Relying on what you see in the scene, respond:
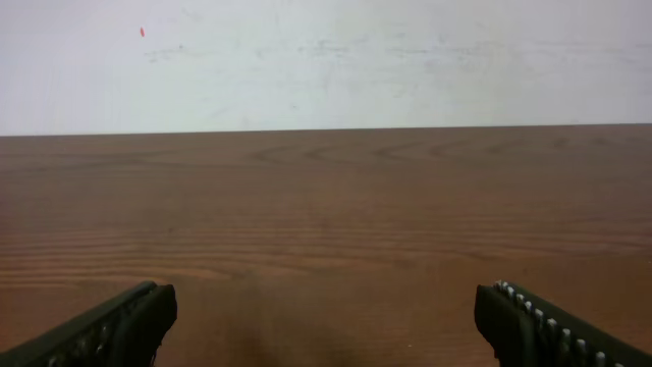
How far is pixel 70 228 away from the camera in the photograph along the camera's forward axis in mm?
362

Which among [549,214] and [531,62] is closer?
[549,214]

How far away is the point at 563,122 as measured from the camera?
66.5 centimetres

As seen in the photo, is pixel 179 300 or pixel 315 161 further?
pixel 315 161

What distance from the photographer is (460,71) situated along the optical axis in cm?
58.6

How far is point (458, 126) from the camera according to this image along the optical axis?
64.3cm

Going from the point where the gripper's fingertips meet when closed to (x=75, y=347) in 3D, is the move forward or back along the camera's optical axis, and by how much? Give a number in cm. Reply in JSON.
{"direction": "back", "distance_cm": 3.2}

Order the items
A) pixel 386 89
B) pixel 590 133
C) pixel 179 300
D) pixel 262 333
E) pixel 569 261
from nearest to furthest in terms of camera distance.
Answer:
pixel 262 333
pixel 179 300
pixel 569 261
pixel 386 89
pixel 590 133

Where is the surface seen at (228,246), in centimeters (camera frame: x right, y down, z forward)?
(-10.5, 6.5, 34.8)

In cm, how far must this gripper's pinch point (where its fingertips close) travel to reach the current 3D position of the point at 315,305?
20.7

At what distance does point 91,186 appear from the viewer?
1.430 feet

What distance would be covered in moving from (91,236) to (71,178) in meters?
0.149

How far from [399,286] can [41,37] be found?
0.611 metres

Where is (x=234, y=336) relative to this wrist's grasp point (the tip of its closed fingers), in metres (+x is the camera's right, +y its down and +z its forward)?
(-0.073, 0.087, 0.165)

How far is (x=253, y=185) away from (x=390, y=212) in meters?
0.186

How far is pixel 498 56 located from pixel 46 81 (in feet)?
2.467

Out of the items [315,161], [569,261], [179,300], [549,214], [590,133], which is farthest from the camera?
[590,133]

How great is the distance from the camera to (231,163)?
19.56 inches

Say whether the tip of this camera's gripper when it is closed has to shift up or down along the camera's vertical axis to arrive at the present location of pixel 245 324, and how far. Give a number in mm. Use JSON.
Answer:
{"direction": "down", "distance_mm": 82}

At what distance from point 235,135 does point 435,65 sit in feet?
1.215

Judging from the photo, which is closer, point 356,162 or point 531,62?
point 356,162

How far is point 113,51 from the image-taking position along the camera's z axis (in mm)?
507

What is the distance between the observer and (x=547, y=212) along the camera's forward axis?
413 millimetres

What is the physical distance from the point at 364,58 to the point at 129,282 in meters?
0.463

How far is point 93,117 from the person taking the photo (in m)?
0.555

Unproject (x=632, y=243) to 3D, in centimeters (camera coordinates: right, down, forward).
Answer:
(34.2, 6.7, 36.9)

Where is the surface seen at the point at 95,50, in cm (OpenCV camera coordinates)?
(-35.8, -20.5, 50.3)
